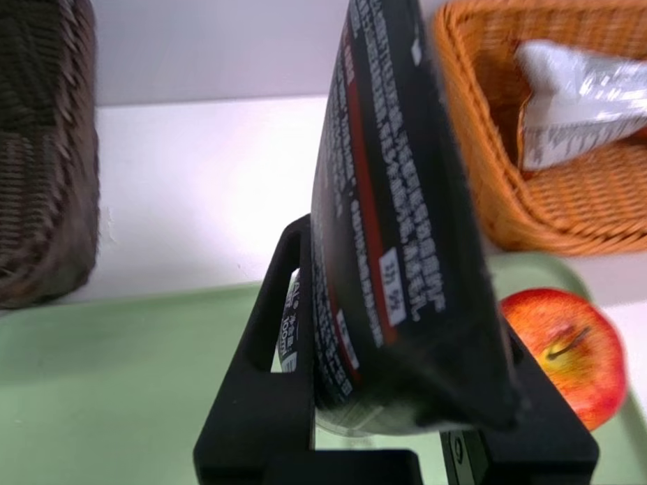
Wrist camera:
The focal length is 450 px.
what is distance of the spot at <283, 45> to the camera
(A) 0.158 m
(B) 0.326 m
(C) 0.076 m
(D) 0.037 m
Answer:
(B)
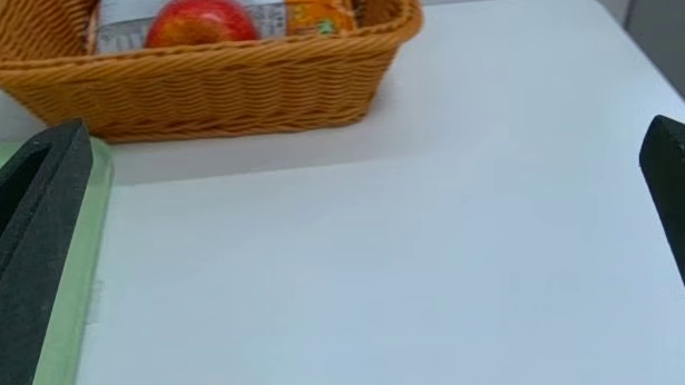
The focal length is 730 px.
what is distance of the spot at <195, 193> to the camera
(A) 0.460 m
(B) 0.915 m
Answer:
(A)
